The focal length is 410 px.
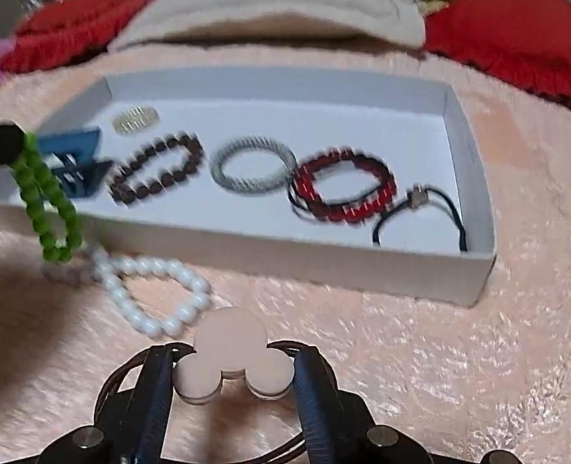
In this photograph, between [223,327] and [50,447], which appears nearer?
[50,447]

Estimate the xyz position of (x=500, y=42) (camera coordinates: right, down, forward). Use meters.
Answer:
(0.267, -0.229, 0.412)

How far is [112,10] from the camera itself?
20.91 inches

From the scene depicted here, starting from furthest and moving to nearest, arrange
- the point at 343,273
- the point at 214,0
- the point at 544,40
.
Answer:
the point at 214,0 > the point at 544,40 > the point at 343,273

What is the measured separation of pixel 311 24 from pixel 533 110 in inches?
10.47

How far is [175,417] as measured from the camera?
14.9 cm

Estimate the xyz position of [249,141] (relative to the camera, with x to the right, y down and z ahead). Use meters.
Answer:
(-0.025, -0.065, 0.290)

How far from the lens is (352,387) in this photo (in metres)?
0.16

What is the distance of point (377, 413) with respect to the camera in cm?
14.8

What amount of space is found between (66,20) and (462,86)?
1.880 ft

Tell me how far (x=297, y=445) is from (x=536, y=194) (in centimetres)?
22.9

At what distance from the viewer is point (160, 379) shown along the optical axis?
9.9 cm

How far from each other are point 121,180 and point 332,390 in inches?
8.87

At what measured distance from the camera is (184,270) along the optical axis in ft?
0.68

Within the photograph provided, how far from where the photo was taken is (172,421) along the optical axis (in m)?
0.15

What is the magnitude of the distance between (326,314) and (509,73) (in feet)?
1.28

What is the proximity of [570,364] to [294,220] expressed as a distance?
0.17 meters

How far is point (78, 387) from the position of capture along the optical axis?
0.16m

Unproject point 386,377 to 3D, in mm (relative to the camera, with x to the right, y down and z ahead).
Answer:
(44, 60, 160)

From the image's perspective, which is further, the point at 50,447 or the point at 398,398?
the point at 398,398

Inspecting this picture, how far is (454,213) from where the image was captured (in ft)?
0.74

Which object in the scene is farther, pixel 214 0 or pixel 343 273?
pixel 214 0

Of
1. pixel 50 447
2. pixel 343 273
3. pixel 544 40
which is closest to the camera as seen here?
pixel 50 447
